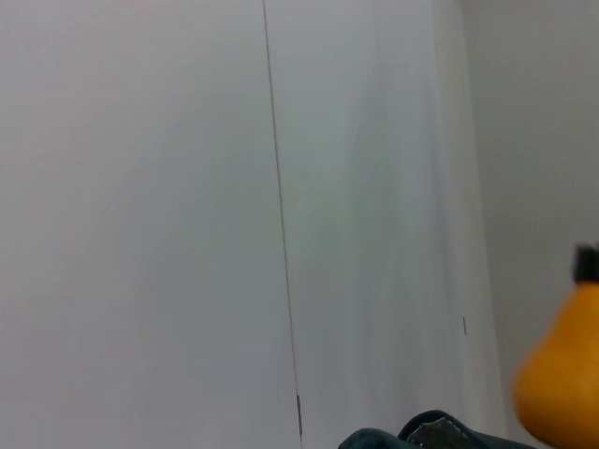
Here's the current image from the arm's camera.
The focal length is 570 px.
Give me the depth of the surface at <440, 69>.
Answer: Roughly 127.4 cm from the viewpoint.
From the camera's point of view, is the surface at <98, 123> or the surface at <288, 225> farther away?
Answer: Farther: the surface at <288, 225>
camera to the surface at <594, 114> distance pls
Answer: Depth: 138.1 cm.
